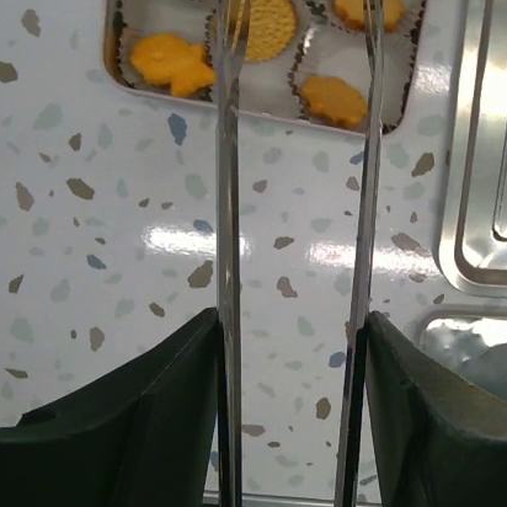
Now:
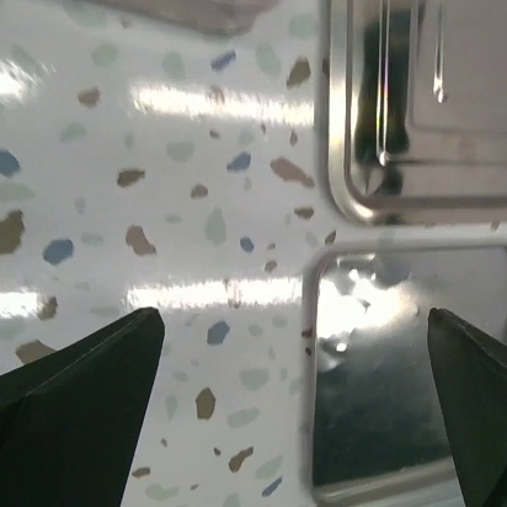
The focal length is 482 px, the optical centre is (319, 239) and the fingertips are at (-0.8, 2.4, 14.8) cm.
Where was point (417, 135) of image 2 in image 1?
out of view
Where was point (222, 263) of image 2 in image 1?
[345, 310]
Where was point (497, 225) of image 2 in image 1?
out of view
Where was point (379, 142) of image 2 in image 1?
[495, 222]
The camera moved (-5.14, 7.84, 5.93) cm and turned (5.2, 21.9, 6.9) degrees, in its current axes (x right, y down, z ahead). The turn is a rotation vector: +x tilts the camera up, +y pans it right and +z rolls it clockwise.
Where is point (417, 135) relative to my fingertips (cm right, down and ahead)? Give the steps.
Same point in image 1: out of view, so can't triangulate
Depth ≈ 33.0 cm
Right of the camera = (x − centre x) × depth / focal length = (417 − 319) × 33.0 / 482 = 6.7 cm
Down from the camera = (y − centre y) × depth / focal length = (135 − 239) × 33.0 / 482 = -7.1 cm
From the fingertips = (right, down, depth) − fingertips = (6.7, -7.1, 33.0) − (-0.8, 2.4, 14.8) = (7.5, -9.5, 18.2) cm
Between the fingers? no
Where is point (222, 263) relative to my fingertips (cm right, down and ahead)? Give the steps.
Same point in image 1: (345, 310)
Lens distortion: small
Corrected for the turn = (345, 310) rotated by (-5.2, -21.9, -6.9) degrees = (166, 369)
Parallax in y = 369 − 263 = 106 px
Pixels from centre = 369 − 239 = 130 px
Depth = (focal length × move down − pixels from centre × move ahead) / parallax = (482 × 7.84 − 130 × 5.93) / 106 = (3778.88 − 770.9) / 106 = 3007.98 / 106 = 28.4 cm
Right of the camera = (x − centre x) × depth / focal length = (222 − 319) × 28.4 / 482 = -5.7 cm
Down from the camera = (y − centre y) × depth / focal length = (263 − 239) × 28.4 / 482 = 1.4 cm
From the fingertips = (right, down, depth) − fingertips = (-5.7, 1.4, 28.4) − (-0.8, 2.4, 14.8) = (-4.9, -1.0, 13.6) cm
Between the fingers? no
